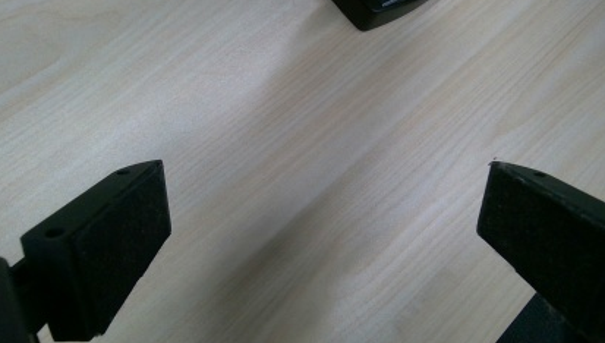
Prompt: How far into the scene is pixel (x=532, y=211), counting from the camera?
Response: 8 cm.

Prompt: does pixel (x=555, y=24) sit further than 8 cm away from the lens
Yes or no?
Response: Yes.

Prompt: How far do you reckon pixel (x=555, y=24) is from pixel (x=107, y=115)?
Response: 25 cm.

Prompt: From where this photo was taken, how far away is pixel (x=469, y=186)?
Response: 16 cm.

Prompt: Is pixel (x=308, y=236) more distant from the camera than 10 cm? Yes or no?
Response: Yes.

Prompt: Is the separation between pixel (x=362, y=329) and the camera under 6 cm? Yes or no?
Response: No.

Prompt: How far into the scene is pixel (x=107, y=115), counting from the camera?
Response: 14 cm.

